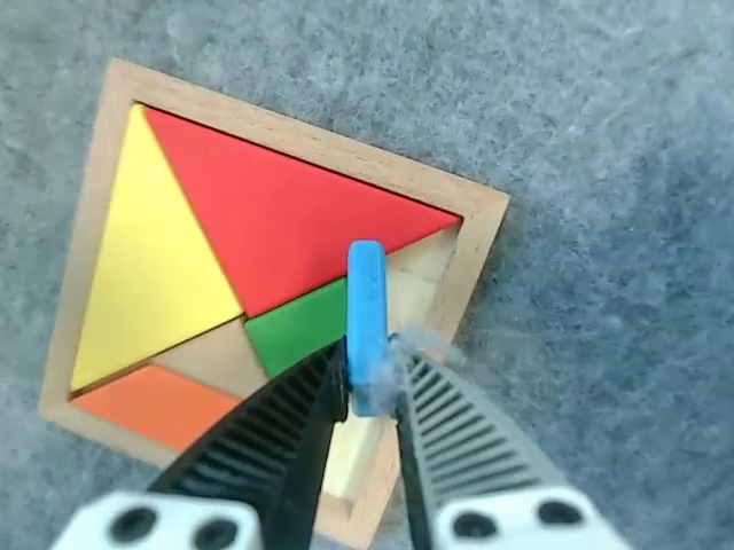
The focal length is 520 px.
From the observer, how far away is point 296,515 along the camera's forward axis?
9.2 centimetres

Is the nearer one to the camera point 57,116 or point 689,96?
point 689,96

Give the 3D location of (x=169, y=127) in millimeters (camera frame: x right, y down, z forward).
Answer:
(-57, -43, 151)

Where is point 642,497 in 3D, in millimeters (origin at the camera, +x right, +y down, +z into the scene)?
(85, 68, 159)

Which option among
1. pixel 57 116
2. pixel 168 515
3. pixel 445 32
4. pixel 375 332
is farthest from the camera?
pixel 57 116

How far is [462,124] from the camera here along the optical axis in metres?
0.15

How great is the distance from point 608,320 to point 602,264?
0.02 m

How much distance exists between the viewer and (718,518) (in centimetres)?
15.7

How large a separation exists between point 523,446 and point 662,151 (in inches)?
3.80

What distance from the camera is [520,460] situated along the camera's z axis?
3.40 inches

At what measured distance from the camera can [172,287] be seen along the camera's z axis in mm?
161

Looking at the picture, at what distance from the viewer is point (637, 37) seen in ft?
0.45

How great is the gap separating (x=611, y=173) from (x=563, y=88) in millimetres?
27

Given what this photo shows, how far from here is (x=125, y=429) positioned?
0.17 metres

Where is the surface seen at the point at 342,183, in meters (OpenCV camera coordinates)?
(-0.007, -0.026, 0.146)

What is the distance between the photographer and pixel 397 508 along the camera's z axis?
174 mm

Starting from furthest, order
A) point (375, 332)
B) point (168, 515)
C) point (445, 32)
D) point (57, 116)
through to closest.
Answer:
point (57, 116), point (445, 32), point (375, 332), point (168, 515)

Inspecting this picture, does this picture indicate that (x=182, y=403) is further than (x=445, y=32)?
Yes

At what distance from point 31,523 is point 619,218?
0.776ft

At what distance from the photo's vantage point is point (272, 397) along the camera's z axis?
4.14 inches

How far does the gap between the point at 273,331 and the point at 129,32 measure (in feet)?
0.33

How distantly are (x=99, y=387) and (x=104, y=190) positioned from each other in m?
0.07

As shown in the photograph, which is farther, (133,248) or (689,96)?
(133,248)
